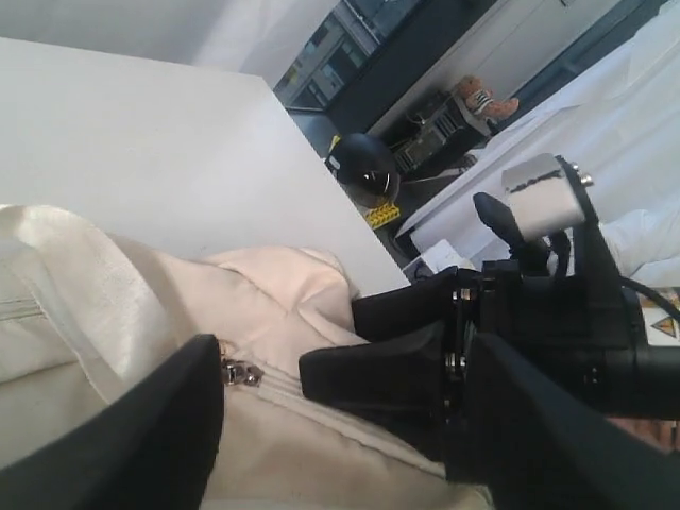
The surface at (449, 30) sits 6.8 ft from the camera.
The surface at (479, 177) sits 6.9 ft from the camera.
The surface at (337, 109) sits 8.2 ft from the camera.
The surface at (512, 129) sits 6.5 ft from the camera.
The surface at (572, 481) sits 0.2 ft from the camera.
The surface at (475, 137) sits 8.0 ft from the camera.
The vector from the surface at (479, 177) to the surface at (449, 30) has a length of 2.0 ft.
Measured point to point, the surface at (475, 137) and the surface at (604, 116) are 2.3 ft apart.
